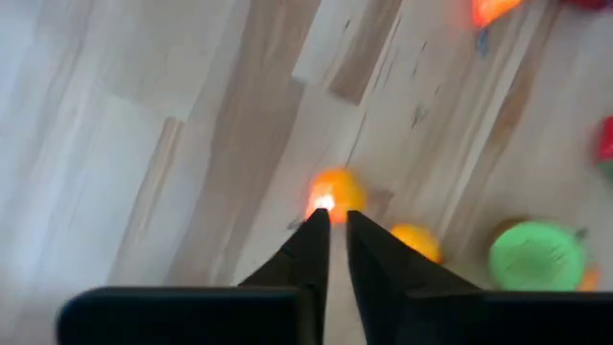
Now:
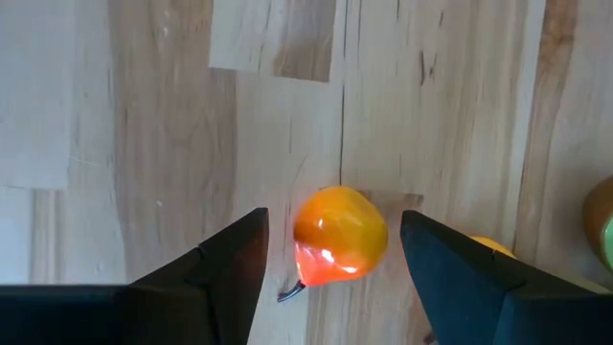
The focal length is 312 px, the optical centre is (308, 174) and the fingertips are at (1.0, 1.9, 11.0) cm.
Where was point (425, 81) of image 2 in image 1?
[416, 124]
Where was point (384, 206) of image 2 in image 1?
[369, 192]
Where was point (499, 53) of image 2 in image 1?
[466, 121]
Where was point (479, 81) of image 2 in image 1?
[449, 134]
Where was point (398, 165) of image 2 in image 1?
[384, 170]
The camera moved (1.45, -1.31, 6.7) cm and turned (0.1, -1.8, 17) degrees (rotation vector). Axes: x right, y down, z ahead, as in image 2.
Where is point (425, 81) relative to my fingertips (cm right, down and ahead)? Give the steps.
In image 1: (416, 124)
Lens distortion: small
Corrected for the turn = (416, 124) rotated by (-0.1, 1.8, -17) degrees = (407, 93)
Parallax in x = 407 - 425 = -18 px
Pixels from centre = 407 - 308 = 99 px
Depth = (focal length · move right - pixels from centre · move ahead) / parallax = (312 · 1.45 - 99 · 6.7) / (-18) = (452.4 - 663.3) / (-18) = -210.9 / (-18) = 11.7 cm
Right of the camera = (x - centre x) · depth / focal length = (425 - 308) · 11.7 / 312 = 4.4 cm
Down from the camera = (y - centre y) · depth / focal length = (81 - 174) · 11.7 / 312 = -3.5 cm
Offset = (right, down, depth) - fingertips = (4.4, -3.5, 11.7) - (1.0, 1.9, 11.0) = (3.4, -5.4, 0.7) cm
Between the fingers? no
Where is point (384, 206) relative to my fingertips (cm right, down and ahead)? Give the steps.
In image 1: (369, 192)
Lens distortion: small
Corrected for the turn = (369, 192) rotated by (-0.1, 1.8, -17) degrees = (382, 172)
Parallax in y = 172 - 206 = -34 px
Pixels from centre = 172 - 174 = -2 px
Depth = (focal length · move down - pixels from centre · move ahead) / parallax = (312 · (-1.31) - (-2) · 6.7) / (-34) = (-408.72 - (-13.4)) / (-34) = -395.32 / (-34) = 11.6 cm
Right of the camera = (x - centre x) · depth / focal length = (384 - 308) · 11.6 / 312 = 2.8 cm
Down from the camera = (y - centre y) · depth / focal length = (206 - 174) · 11.6 / 312 = 1.2 cm
Offset = (right, down, depth) - fingertips = (2.8, 1.2, 11.6) - (1.0, 1.9, 11.0) = (1.8, -0.7, 0.6) cm
Between the fingers? maybe
